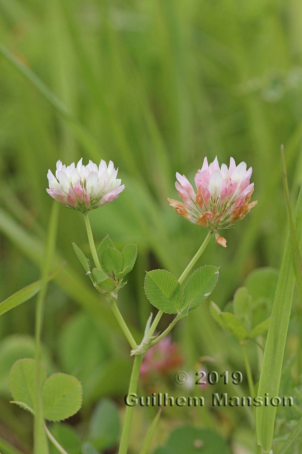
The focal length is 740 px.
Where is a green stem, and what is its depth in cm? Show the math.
Position in the image: (180, 281)
Endpoints: (150, 336), (209, 232)
Apparent size = sqrt((209 - 150)**2 + (336 - 232)**2) = 120 px
Real size ~ 3.5 cm
Distance = focal length * real size / apparent size = 740 * 3.5 / 120 = 21.6 cm
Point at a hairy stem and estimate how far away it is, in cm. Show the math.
Position in the image: (109, 296)
Endpoints: (84, 214), (134, 349)
Apparent size = sqrt((134 - 84)**2 + (349 - 214)**2) = 144 px
Real size ~ 4.2 cm
Distance = focal length * real size / apparent size = 740 * 4.2 / 144 = 21.6 cm
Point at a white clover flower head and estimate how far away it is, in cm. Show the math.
Position in the image: (216, 196)
Endpoints: (178, 214), (251, 174)
Apparent size = sqrt((251 - 178)**2 + (214 - 174)**2) = 83 px
Real size ~ 2.4 cm
Distance = focal length * real size / apparent size = 740 * 2.4 / 83 = 21.4 cm
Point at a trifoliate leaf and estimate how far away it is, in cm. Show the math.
Position in the image: (25, 382)
Endpoints: (25, 405), (26, 358)
Apparent size = sqrt((26 - 25)**2 + (405 - 358)**2) = 47 px
Real size ~ 1.5 cm
Distance = focal length * real size / apparent size = 740 * 1.5 / 47 = 23.6 cm
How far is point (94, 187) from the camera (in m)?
0.219
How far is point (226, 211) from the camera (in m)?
0.216
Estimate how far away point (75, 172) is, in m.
0.221
